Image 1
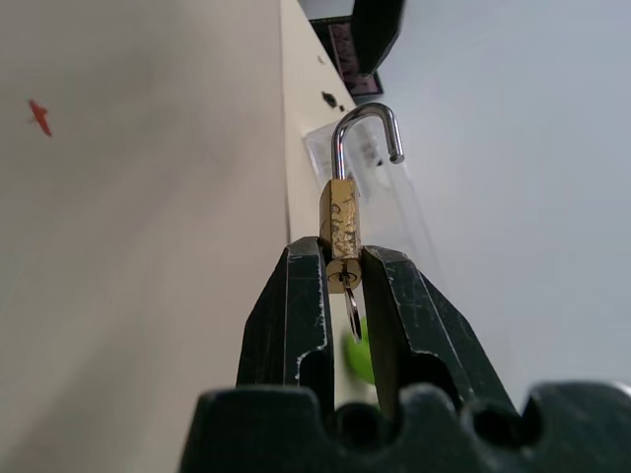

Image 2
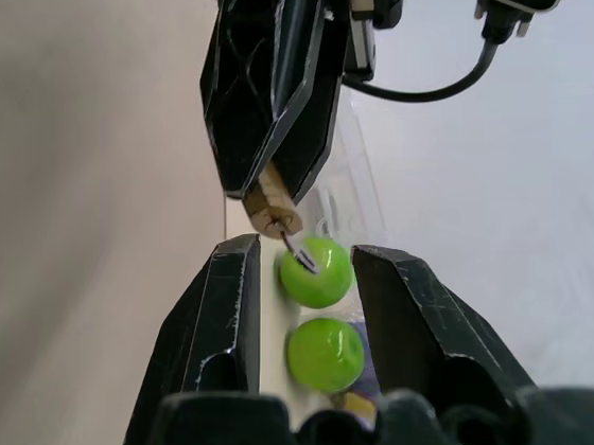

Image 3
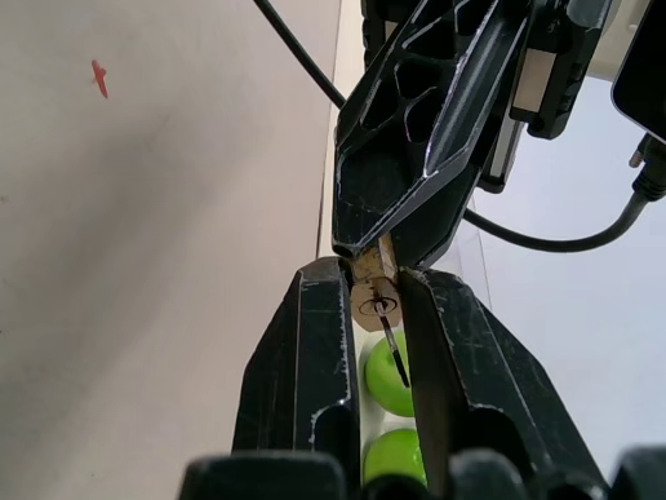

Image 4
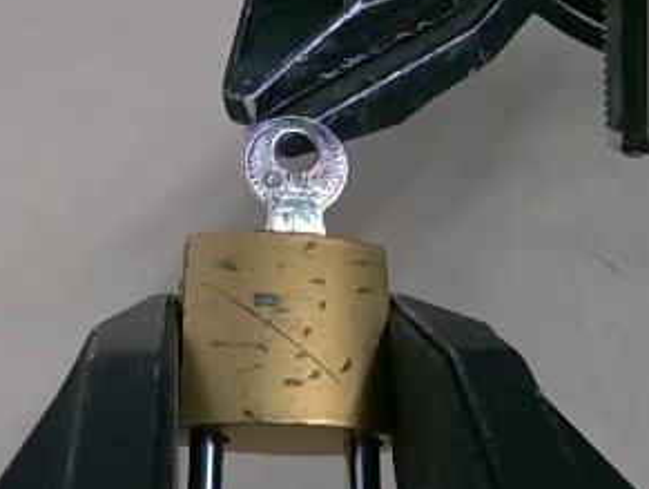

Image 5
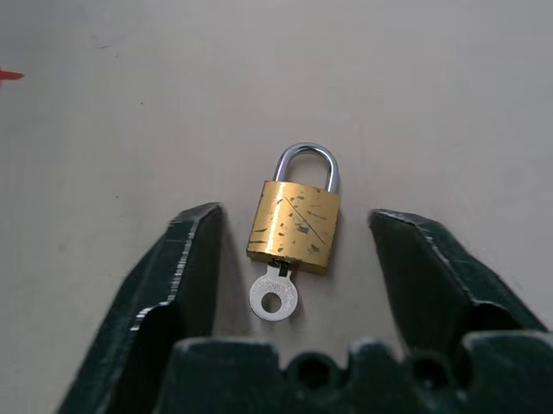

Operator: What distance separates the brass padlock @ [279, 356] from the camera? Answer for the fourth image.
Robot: 9.4 centimetres.
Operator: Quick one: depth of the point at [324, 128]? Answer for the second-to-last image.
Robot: 11.2 centimetres.
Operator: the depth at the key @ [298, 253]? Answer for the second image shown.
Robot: 12.5 centimetres.
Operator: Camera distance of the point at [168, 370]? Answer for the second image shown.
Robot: 6.3 centimetres.
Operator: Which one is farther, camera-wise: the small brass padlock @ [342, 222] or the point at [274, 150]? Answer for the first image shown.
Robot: The point at [274, 150].
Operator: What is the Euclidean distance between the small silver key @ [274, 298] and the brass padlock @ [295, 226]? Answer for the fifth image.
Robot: 2.2 centimetres.
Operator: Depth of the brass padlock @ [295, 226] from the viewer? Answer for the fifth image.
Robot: 9.6 centimetres.
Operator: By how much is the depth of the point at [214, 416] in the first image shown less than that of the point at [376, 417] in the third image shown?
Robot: 36.0 centimetres.
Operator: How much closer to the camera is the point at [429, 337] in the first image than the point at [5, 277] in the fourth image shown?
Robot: 16.3 centimetres.
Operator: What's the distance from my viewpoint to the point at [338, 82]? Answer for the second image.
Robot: 14.1 centimetres.
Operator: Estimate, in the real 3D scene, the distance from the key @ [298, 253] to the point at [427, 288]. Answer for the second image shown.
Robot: 5.6 centimetres.
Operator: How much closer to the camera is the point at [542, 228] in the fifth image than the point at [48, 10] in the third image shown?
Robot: 8.0 centimetres.
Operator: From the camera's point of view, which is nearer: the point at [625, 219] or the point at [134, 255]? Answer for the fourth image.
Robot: The point at [134, 255].
